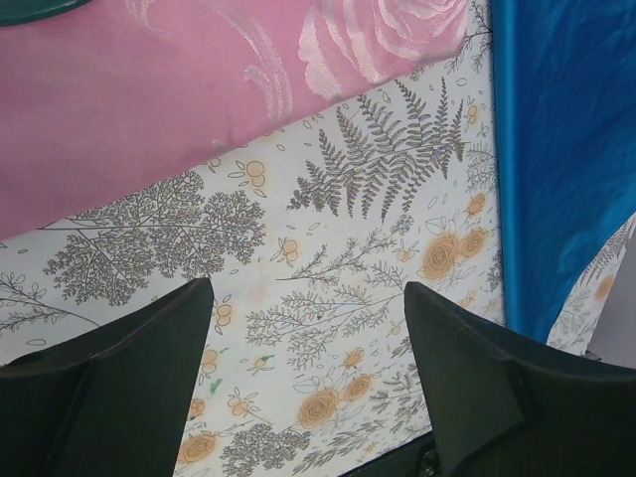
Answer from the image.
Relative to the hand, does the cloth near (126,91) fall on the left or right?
Left
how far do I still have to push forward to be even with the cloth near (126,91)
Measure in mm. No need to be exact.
82 mm
